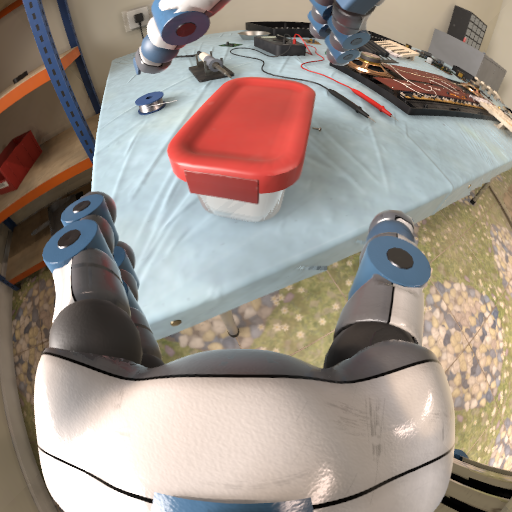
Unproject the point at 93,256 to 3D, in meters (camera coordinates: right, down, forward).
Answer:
(-0.048, 0.000, 0.061)

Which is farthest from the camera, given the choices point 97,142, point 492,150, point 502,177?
point 502,177

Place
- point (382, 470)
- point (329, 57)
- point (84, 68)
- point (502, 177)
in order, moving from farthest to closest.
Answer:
1. point (502, 177)
2. point (84, 68)
3. point (329, 57)
4. point (382, 470)

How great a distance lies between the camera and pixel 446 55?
96.9 cm

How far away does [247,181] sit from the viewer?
142mm

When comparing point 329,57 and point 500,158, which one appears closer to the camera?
point 329,57

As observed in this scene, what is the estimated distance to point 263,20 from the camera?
30.00 inches

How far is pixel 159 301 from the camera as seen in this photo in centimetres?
16.9

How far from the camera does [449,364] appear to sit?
2.347 feet

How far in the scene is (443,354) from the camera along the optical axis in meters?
0.739

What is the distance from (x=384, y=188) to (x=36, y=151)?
120.0cm

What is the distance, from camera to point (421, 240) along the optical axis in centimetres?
100.7

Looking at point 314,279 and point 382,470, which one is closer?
point 382,470

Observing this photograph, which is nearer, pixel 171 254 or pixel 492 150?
pixel 171 254

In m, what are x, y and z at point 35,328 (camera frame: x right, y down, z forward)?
(-1.030, 0.339, 0.780)

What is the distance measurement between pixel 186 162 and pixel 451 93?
748mm

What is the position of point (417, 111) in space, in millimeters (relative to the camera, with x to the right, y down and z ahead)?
(293, -262, 322)

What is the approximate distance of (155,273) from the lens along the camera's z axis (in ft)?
0.591

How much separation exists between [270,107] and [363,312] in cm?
19.2

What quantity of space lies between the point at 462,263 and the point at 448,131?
973mm

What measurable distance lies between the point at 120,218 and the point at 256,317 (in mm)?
697

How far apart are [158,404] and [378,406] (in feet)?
0.119

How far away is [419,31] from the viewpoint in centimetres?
92.8
